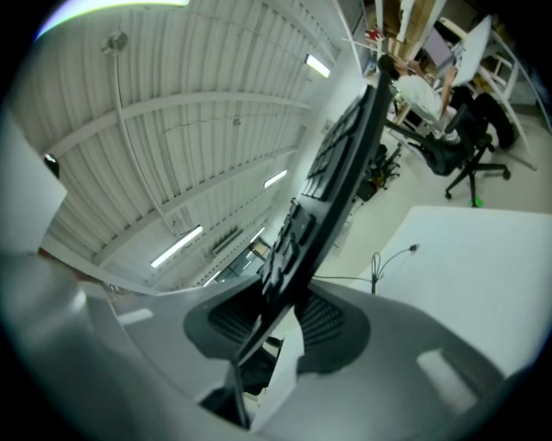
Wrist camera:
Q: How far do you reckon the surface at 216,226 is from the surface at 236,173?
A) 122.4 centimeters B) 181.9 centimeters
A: B) 181.9 centimeters
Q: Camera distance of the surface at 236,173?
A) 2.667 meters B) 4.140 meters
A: A) 2.667 meters
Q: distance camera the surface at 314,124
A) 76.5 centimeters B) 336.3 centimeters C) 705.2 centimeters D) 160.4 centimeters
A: B) 336.3 centimeters
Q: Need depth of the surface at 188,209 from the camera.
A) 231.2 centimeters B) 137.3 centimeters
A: A) 231.2 centimeters
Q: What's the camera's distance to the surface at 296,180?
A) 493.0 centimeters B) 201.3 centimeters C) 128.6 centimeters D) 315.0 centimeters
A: A) 493.0 centimeters
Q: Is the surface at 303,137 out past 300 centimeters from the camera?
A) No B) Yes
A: B) Yes
